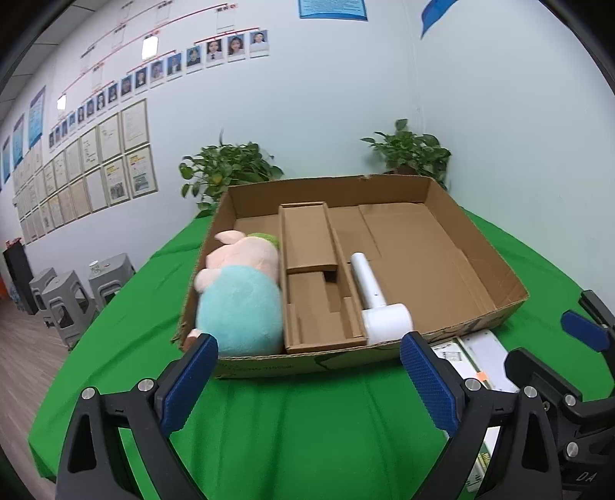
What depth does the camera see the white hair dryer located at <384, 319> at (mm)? Around 246mm.
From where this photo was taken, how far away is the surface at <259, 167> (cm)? Around 105.5cm.
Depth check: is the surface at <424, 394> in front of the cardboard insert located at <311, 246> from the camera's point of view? Yes.
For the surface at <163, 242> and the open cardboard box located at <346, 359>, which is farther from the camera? The surface at <163, 242>.
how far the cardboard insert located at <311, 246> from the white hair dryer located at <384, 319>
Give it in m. Around 0.155m.
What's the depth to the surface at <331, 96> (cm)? Around 102.7cm.
